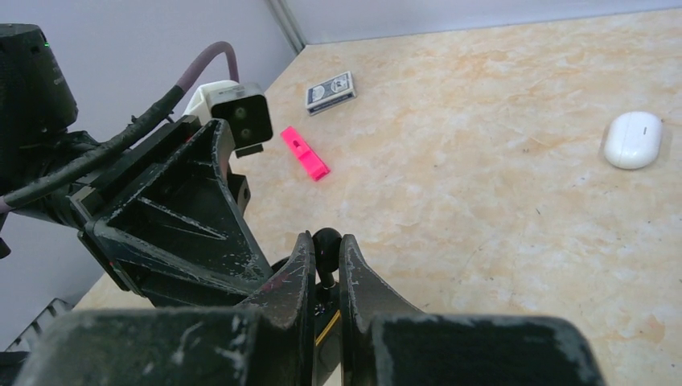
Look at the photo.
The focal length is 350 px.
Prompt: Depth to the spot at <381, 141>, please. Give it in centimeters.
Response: 50.0cm

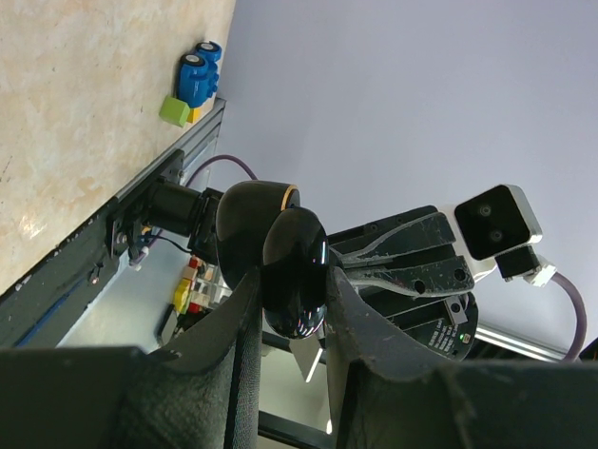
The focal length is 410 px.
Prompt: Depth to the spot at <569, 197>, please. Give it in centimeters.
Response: 76.4cm

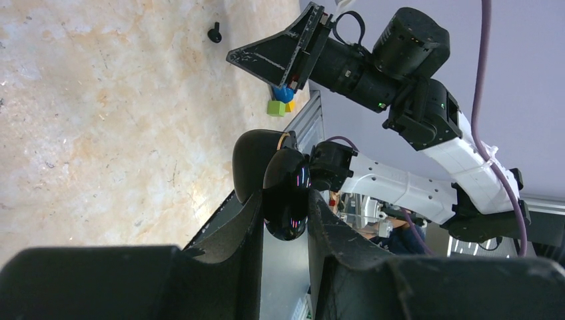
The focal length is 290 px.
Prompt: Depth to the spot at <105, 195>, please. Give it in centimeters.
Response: 26.9cm

